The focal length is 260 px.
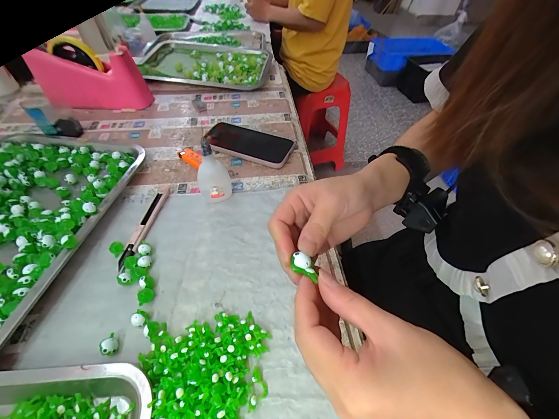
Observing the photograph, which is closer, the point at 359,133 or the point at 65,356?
the point at 65,356

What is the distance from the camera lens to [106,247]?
33.2 centimetres

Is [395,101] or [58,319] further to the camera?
[395,101]

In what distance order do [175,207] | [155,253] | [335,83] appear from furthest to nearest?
[335,83]
[175,207]
[155,253]

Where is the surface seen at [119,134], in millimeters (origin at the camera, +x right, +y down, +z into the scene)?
(-308, -145, 496)

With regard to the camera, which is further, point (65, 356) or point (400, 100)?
point (400, 100)

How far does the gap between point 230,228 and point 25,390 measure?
241 mm

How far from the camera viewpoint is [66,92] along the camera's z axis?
20.89 inches

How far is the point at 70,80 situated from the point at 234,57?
1.171 ft

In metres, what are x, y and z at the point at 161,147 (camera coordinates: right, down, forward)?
(-0.214, -0.112, 0.465)

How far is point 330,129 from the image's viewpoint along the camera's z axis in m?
1.842

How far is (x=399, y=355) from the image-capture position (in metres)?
0.132

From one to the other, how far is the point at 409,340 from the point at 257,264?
20.4cm

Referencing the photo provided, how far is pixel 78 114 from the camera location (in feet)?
1.730

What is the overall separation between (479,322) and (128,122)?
25.02 inches

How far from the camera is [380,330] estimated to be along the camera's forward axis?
0.470ft

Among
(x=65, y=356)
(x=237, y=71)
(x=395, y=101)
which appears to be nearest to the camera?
(x=65, y=356)

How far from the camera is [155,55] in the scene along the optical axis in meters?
0.651

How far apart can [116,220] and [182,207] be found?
3.60 inches

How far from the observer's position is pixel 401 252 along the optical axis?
1.195ft

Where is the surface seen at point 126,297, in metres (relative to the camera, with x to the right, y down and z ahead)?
(-0.172, 0.099, 0.289)

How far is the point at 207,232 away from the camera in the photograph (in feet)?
1.152

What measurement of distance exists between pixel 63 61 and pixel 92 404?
56.8cm
